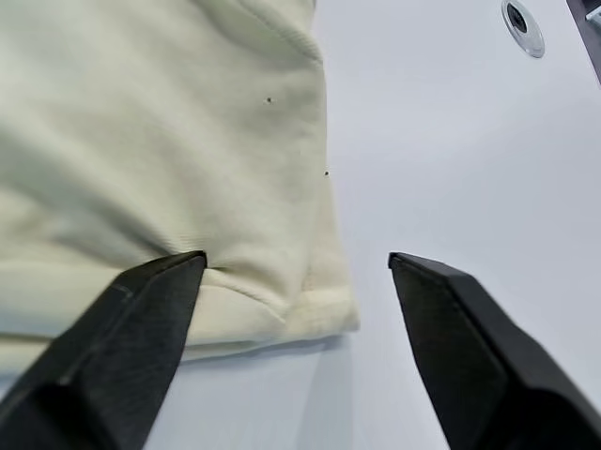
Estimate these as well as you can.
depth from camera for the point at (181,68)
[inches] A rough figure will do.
4
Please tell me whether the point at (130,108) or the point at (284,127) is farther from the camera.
point at (284,127)
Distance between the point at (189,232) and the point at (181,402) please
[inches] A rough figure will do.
2
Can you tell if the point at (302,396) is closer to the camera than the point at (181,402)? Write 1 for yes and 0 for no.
0
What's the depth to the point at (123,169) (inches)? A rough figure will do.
4
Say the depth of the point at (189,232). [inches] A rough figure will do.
4
